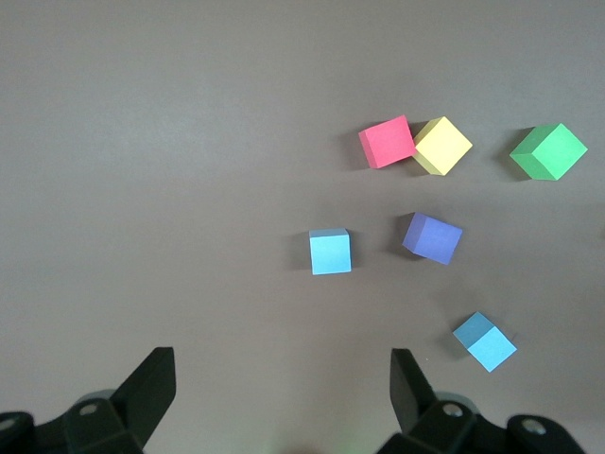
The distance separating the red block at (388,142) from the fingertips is 44 cm.
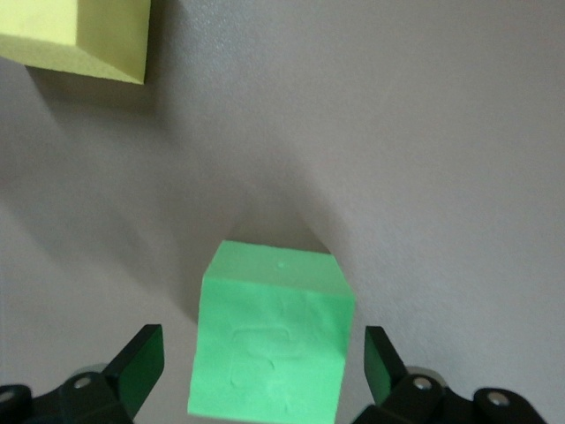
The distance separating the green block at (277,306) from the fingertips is 4 cm.
